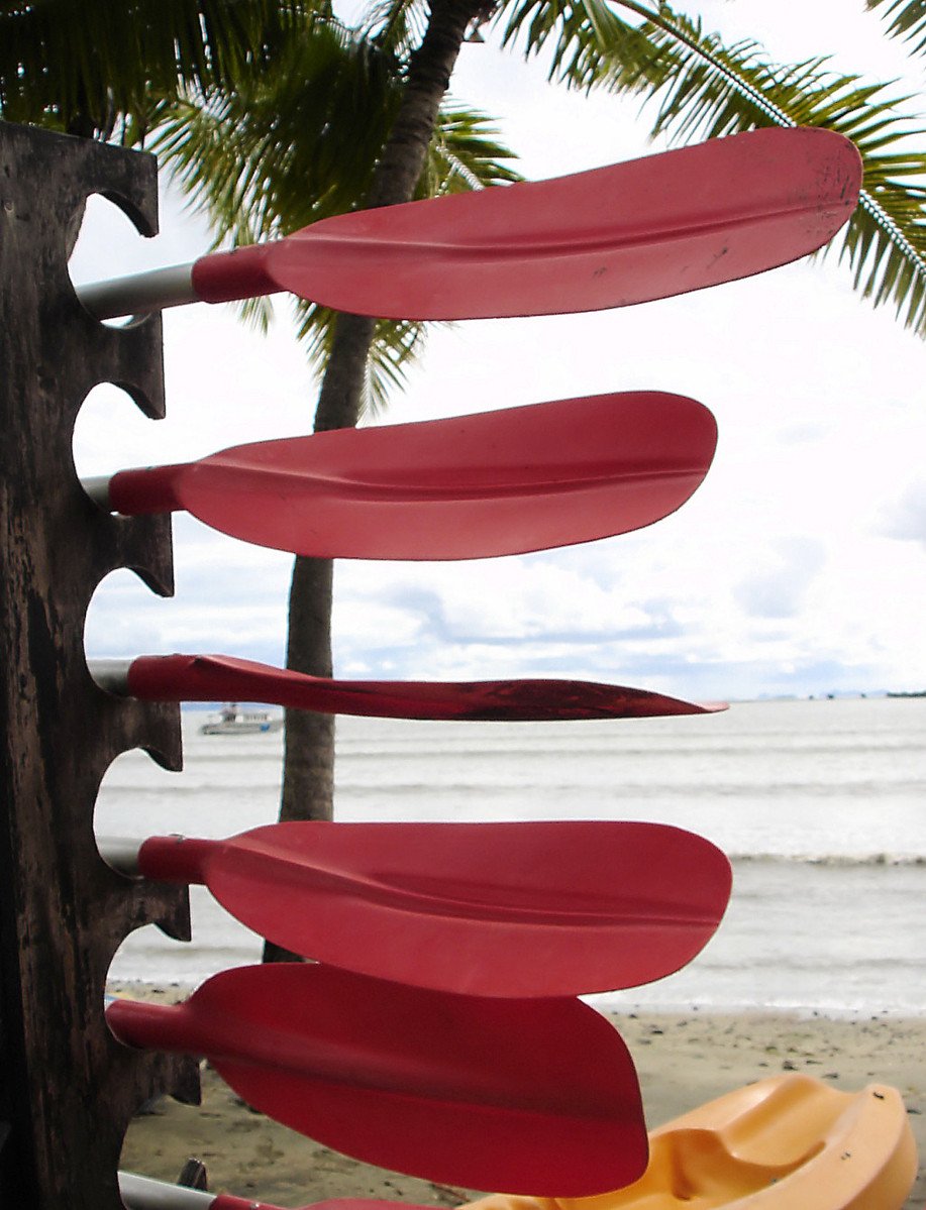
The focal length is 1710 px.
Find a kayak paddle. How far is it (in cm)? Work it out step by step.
Location: (543, 236)
Endpoints: (84, 303), (858, 188)
Apparent size = √((858 − 84)² + (303 − 188)²) = 782 px
True size ≈ 63.0 cm
Distance = focal length × true size / apparent size = 1710 × 63.0 / 782 = 137.8 cm
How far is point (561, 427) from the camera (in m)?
1.374
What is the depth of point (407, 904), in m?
1.372
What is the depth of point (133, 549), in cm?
137.7
